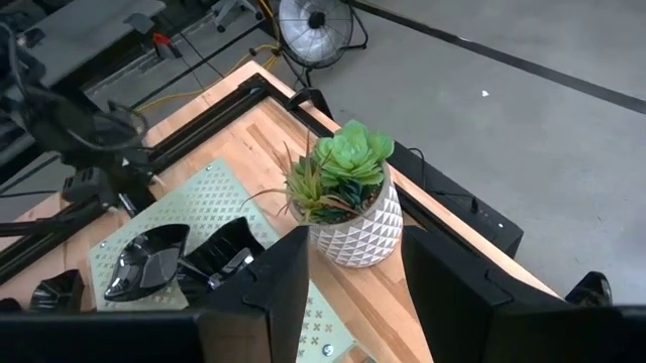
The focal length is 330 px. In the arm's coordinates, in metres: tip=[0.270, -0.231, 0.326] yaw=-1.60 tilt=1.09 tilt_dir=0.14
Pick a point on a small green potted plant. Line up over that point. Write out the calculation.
Small green potted plant: at (339, 192)
Spot straight below the gripper: below the image
Error right in the image: about -0.057 m
Error up in the image: about 0.165 m
Image right, in the arm's axes = (cos(yaw), sin(yaw)) = (cos(-1.60), sin(-1.60)) = (-0.029, -1.000)
Image up, in the arm's axes = (-sin(yaw), cos(yaw)) = (1.000, -0.029)
Move = error right * image right + error up * image up = -0.057 * (-0.029, -1.000) + 0.165 * (1.000, -0.029) = (0.167, 0.052) m
Target = tip + move = (0.270, -0.231) + (0.167, 0.052) = (0.437, -0.179) m
Length of the move = sqrt(0.167^2 + 0.052^2) = 0.175 m
Lined up before the move (within 0.02 m)? 0.175 >= 0.02, so no
